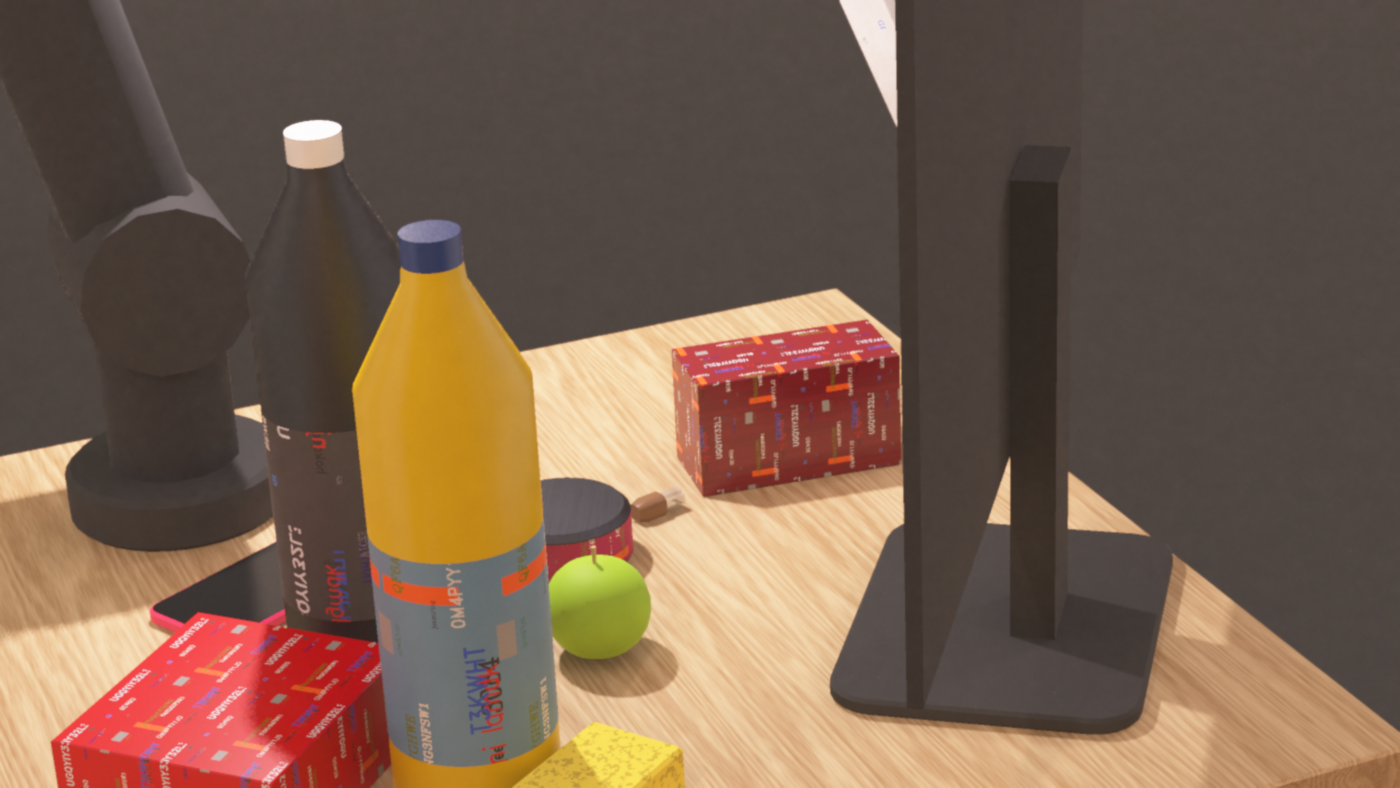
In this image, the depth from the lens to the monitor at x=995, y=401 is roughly 1.5 m.
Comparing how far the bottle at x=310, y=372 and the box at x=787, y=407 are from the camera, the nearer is the bottle.
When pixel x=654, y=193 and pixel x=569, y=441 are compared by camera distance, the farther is pixel x=654, y=193.
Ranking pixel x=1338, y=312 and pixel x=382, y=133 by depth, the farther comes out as pixel x=382, y=133.
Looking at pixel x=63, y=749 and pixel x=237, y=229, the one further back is pixel x=237, y=229.
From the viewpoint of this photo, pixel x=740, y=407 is 1.8 m away.
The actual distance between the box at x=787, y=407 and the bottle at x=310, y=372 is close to 0.4 m.
